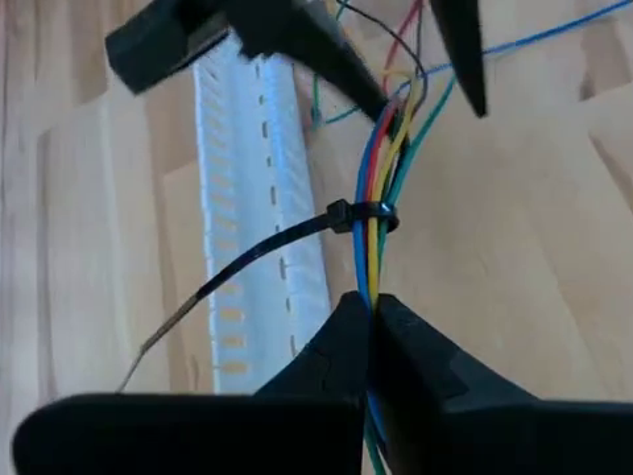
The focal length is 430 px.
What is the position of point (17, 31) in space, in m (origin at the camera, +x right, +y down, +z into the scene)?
(-0.318, -0.220, 0.463)

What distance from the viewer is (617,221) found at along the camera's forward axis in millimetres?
209

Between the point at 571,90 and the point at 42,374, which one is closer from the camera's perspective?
the point at 571,90

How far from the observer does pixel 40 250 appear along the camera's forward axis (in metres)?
0.356

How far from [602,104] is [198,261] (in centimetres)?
26.0

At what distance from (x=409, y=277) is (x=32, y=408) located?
0.948 feet

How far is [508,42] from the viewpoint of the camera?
253mm

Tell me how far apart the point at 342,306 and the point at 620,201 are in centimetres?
19.1

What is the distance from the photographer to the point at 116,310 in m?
0.308

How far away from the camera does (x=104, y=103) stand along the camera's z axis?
1.231ft

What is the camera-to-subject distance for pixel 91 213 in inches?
13.56

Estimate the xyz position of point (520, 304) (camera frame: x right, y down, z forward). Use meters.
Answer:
(0.104, 0.034, 0.215)

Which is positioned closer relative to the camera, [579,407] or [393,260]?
[579,407]

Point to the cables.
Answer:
[367, 172]

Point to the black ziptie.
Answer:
(359, 217)

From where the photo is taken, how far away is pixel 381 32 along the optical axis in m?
0.287

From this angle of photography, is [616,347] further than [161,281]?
No

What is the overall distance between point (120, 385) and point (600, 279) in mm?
297

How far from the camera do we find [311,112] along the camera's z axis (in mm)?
291
